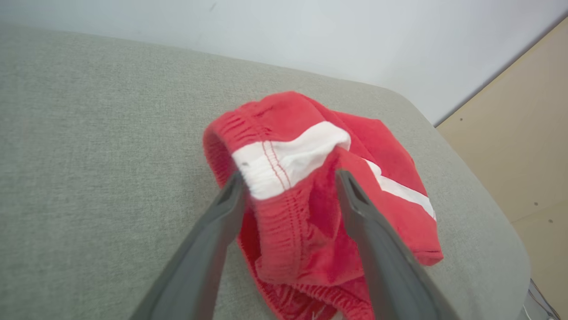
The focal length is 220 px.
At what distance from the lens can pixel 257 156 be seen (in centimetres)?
9.8

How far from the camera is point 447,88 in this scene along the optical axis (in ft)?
2.903

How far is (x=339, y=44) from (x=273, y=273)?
1.994 ft

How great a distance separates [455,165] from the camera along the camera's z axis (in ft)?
1.450

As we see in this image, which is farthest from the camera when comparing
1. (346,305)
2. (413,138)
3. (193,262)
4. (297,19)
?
(297,19)

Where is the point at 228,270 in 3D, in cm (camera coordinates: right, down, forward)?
(-3.8, 6.7, 14.4)

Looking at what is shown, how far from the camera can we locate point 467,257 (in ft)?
0.910

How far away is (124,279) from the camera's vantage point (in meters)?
0.117

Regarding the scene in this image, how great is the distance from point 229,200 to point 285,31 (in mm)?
513

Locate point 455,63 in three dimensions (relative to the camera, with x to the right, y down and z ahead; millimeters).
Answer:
(635, -398, 772)

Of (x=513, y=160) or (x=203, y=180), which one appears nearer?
(x=203, y=180)

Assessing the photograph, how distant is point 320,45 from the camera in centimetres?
53.8

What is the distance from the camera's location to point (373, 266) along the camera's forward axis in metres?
0.067

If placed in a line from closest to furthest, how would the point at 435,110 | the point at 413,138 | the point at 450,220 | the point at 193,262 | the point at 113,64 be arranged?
the point at 193,262
the point at 113,64
the point at 450,220
the point at 413,138
the point at 435,110

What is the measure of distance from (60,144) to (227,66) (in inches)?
8.57

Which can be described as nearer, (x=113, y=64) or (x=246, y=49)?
(x=113, y=64)

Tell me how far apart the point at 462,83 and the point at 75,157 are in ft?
4.079

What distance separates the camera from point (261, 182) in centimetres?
9.6

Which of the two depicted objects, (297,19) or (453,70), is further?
(453,70)

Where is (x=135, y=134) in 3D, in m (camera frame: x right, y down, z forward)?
(-0.120, -0.029, 0.170)

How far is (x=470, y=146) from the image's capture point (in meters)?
0.992

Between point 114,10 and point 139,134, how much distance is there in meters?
0.342

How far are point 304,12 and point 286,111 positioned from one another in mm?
469
